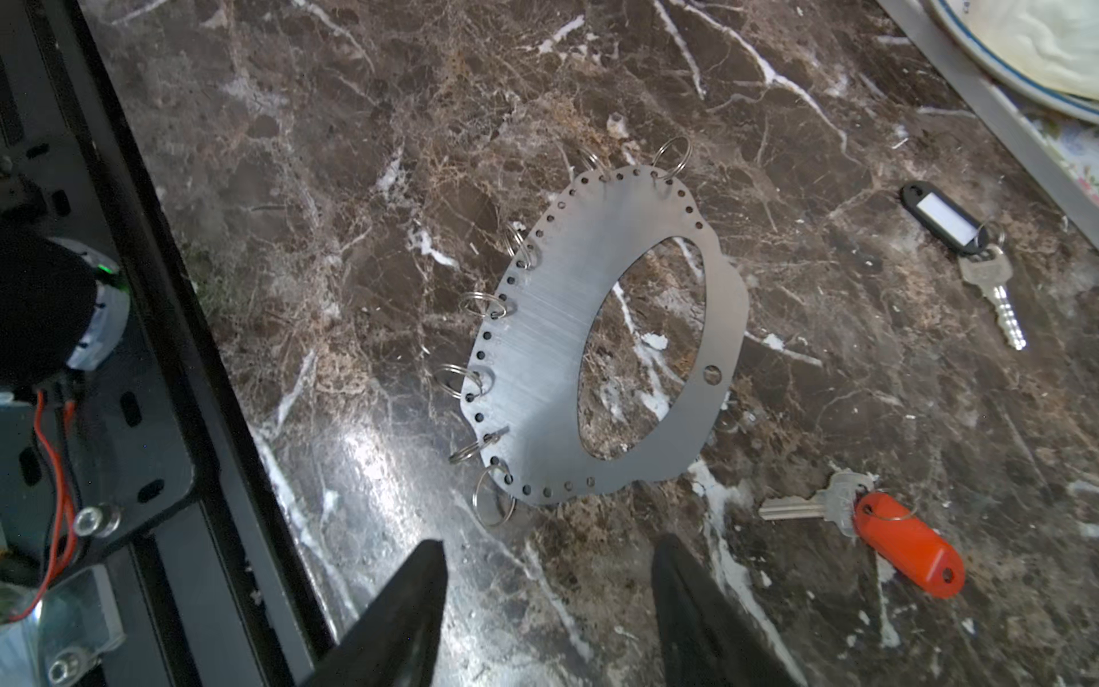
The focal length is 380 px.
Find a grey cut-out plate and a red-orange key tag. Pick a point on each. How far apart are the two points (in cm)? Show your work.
Grey cut-out plate: at (620, 216), depth ≈ 20.1 cm
Red-orange key tag: at (910, 545), depth ≈ 16.1 cm
Difference in the image plane ≈ 18.2 cm
Depth difference = 20.1 - 16.1 = 4.0 cm
Total distance = √(difference in the image plane² + depth difference²) = √(18.2² + 4.0²) = 18.6 cm
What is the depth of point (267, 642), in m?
0.152
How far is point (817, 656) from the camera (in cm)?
15.5
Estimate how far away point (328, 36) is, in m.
0.231
